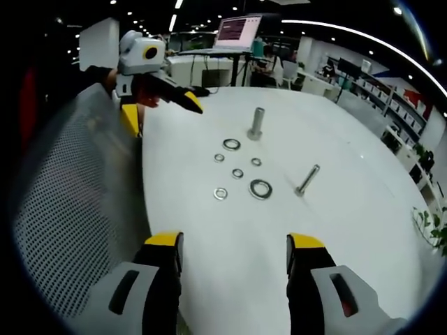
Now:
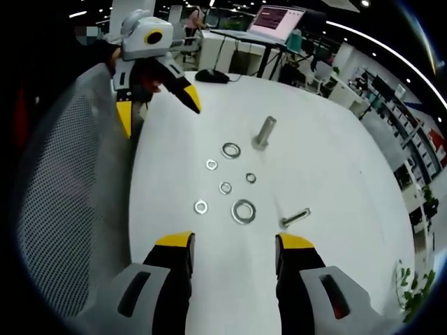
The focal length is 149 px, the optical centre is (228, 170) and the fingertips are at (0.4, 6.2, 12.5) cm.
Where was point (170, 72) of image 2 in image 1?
[167, 84]
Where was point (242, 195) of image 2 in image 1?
[254, 177]
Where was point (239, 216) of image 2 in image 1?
[257, 194]
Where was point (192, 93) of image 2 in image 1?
[192, 97]
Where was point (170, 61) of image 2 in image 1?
[164, 75]
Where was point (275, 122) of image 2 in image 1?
[264, 111]
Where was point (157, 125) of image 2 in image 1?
[157, 135]
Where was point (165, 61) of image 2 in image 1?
[160, 75]
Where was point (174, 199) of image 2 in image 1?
[193, 191]
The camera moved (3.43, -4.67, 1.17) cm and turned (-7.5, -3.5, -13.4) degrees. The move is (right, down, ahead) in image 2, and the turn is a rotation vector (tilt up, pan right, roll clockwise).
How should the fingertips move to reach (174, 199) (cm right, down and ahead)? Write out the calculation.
Match in image 1: (193, 191)
Lens distortion: small
Corrected for the turn = (193, 191) rotated by (7.5, 3.5, 13.4) degrees = (201, 164)
Parallax in y = 164 - 199 = -35 px
Pixels from centre = 164 - 170 = -6 px
Depth = (focal length * move down - pixels from centre * move ahead) / parallax = (149 * (-4.67) - (-6) * 1.17) / (-35) = (-695.83 - (-7.02)) / (-35) = -688.81 / (-35) = 19.7 cm
Right of the camera ~ -7.6 cm
Down from the camera ~ 4.1 cm
From the fingertips = (right, down, depth) - fingertips = (-7.6, 4.1, 19.7) - (0.4, 6.2, 12.5) = (-8.0, -2.1, 7.2) cm
Is that point where the fingertips would close? no
